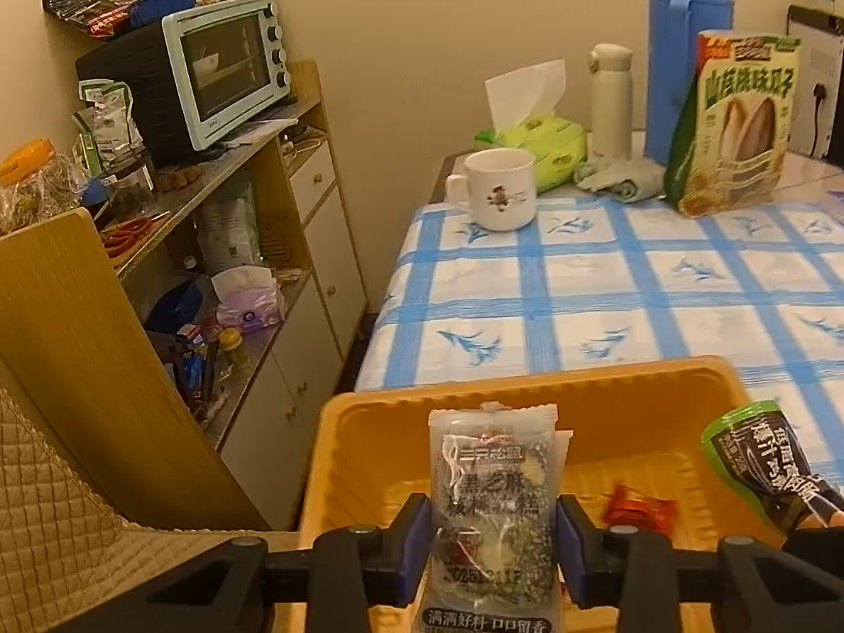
[request] Let's figure out how wide the white mug is.
a. 15.2 cm
b. 10.5 cm
c. 31.8 cm
d. 22.0 cm
[reply] b
[request] Need the farther of the orange basket and the white mug from the camera.
a. the orange basket
b. the white mug
[reply] b
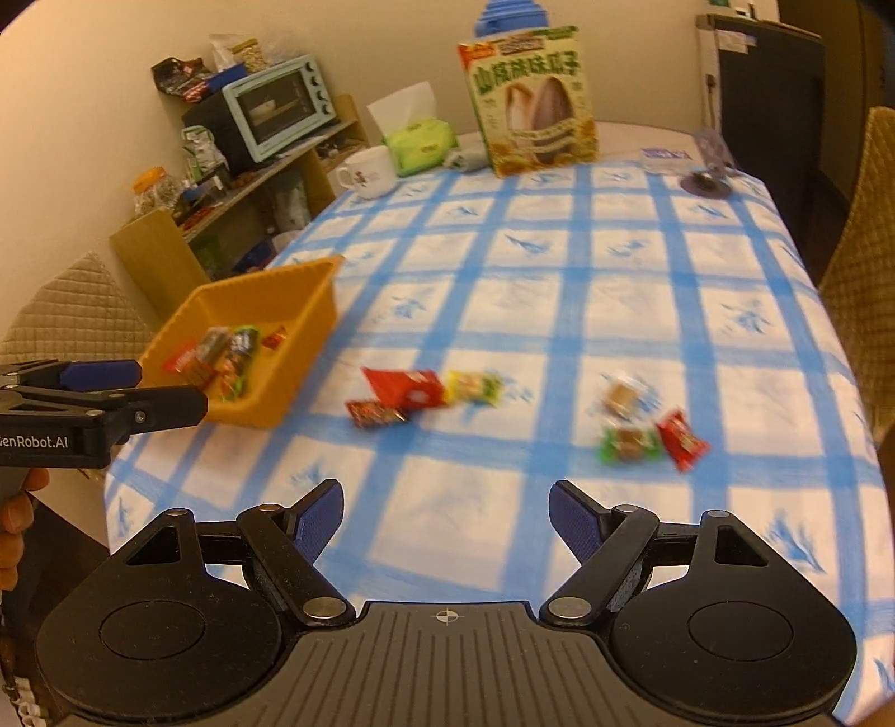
[request] Let's figure out how wide the red packet seen at 399,390 is.
a. 3.0 cm
b. 4.6 cm
[reply] a
[request] Need the farther of the orange basket and the small dark red candy seen at 678,440 from the camera.
a. the small dark red candy
b. the orange basket
[reply] b
